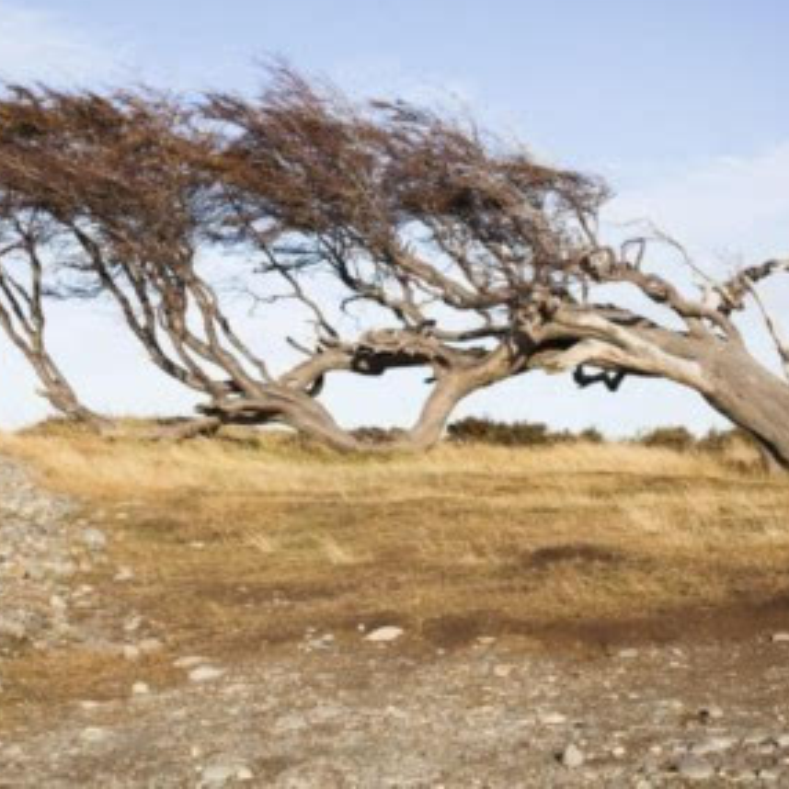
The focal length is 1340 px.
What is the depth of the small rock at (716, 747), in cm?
672.3
